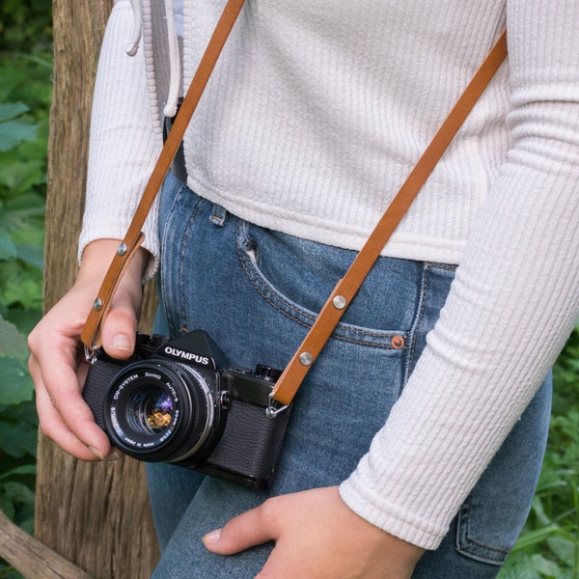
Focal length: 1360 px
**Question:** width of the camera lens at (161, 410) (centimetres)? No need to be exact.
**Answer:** 6

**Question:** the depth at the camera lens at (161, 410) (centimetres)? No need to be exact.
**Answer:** 87

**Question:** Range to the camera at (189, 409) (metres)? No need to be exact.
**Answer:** 0.83

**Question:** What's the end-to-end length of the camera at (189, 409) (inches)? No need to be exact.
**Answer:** 5

